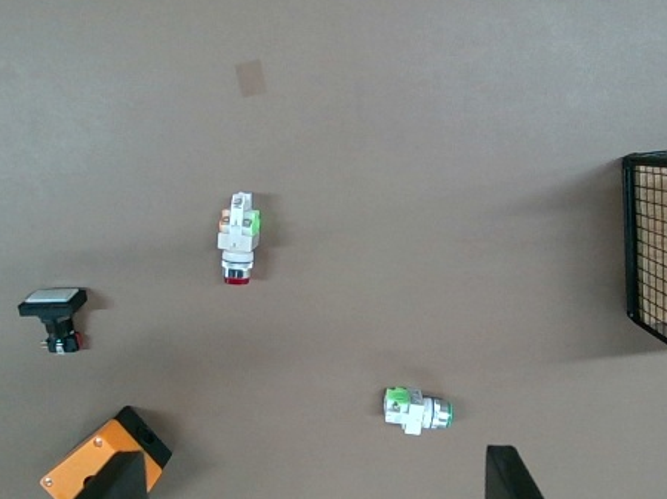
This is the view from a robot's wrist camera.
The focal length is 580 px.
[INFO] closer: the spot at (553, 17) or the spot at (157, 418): The spot at (553, 17)
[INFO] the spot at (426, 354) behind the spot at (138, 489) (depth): 411 millimetres
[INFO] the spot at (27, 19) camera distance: 522 millimetres
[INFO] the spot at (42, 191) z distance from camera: 550 millimetres
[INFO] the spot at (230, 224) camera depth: 511 millimetres
